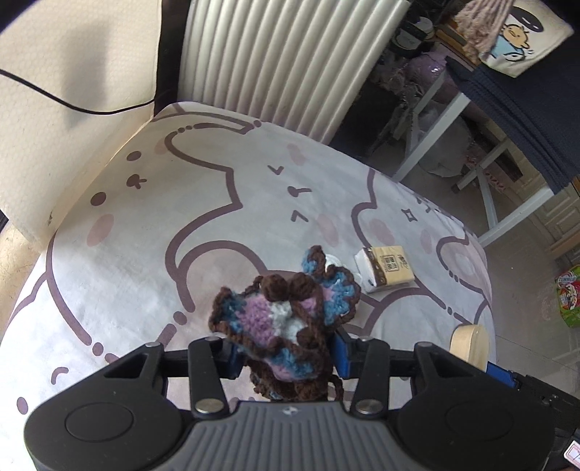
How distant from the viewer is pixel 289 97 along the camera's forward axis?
421 mm

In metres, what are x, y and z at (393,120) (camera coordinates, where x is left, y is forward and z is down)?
(-0.288, 0.630, -0.397)

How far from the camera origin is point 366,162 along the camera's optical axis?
0.777 m

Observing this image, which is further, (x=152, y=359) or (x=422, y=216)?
(x=422, y=216)

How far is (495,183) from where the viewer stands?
984 mm

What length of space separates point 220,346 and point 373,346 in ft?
0.196

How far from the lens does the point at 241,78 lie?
1.325ft

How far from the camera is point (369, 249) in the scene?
1.111 feet

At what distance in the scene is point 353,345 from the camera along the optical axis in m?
0.107

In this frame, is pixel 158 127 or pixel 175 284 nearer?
pixel 175 284

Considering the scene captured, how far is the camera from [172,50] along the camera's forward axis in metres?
0.351

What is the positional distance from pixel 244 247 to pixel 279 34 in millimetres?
354

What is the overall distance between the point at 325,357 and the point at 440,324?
0.326m

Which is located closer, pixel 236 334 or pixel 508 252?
pixel 236 334

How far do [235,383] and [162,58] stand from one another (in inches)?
20.77

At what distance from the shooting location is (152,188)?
0.314 metres

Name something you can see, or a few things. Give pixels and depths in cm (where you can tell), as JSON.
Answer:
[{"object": "wooden box", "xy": [469, 342], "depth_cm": 19.4}, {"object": "black cable", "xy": [91, 112]}]

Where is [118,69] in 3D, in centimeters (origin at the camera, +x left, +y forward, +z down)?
(22.5, 23.4, -25.9)
